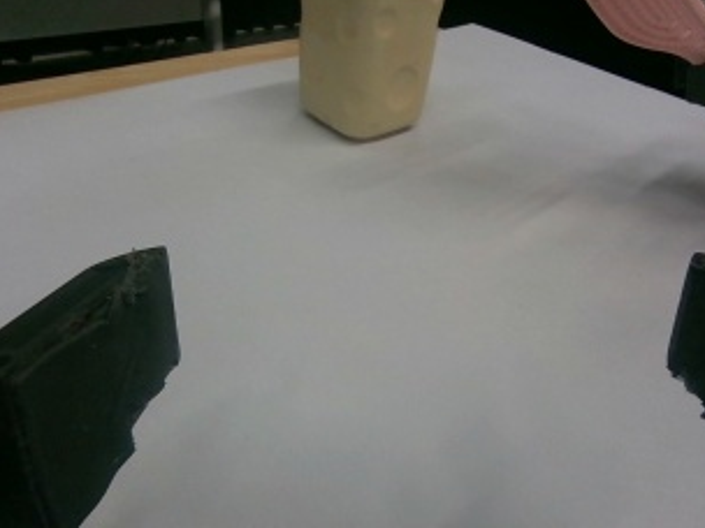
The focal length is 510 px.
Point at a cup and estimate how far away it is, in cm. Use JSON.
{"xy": [369, 12], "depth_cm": 32.2}
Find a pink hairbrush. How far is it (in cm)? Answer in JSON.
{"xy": [666, 12], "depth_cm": 27.1}
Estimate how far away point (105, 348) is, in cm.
7.0
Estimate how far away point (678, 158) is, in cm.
43.8
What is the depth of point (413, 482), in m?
0.185
